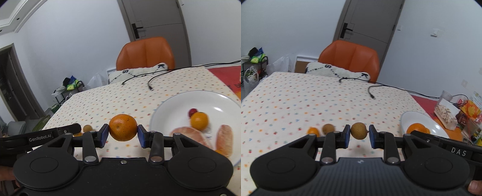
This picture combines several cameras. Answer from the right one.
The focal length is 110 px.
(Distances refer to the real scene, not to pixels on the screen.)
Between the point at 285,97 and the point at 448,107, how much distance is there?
0.680 m

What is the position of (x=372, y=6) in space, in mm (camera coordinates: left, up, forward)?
(-172, 1382, 1207)

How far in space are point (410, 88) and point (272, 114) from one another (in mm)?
1270

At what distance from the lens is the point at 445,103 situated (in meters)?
0.462

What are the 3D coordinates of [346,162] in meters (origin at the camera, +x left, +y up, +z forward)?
(0.008, -0.035, 0.058)

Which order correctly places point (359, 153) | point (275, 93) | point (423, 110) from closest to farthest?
point (359, 153) < point (275, 93) < point (423, 110)

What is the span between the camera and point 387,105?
0.409 metres

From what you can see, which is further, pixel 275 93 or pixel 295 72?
pixel 295 72

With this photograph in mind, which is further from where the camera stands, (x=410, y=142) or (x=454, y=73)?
(x=454, y=73)

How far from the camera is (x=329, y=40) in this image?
1.381 m

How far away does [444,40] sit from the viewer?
0.734 meters

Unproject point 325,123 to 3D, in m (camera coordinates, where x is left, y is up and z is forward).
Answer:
(0.079, -0.052, 0.248)

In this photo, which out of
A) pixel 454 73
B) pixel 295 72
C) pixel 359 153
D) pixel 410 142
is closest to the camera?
pixel 410 142

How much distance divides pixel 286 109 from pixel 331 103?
13.2 cm

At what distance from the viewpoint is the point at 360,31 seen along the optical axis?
1409 mm

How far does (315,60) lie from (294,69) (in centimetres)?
33.8

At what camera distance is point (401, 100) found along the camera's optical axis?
1.616ft

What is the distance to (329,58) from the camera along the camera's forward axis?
79.2cm

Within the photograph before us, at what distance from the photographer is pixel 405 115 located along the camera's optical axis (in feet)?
1.033

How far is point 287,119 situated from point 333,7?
1612 millimetres

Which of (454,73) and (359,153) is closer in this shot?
(359,153)

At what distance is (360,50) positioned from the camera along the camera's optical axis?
833mm

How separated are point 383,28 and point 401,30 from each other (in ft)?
0.944
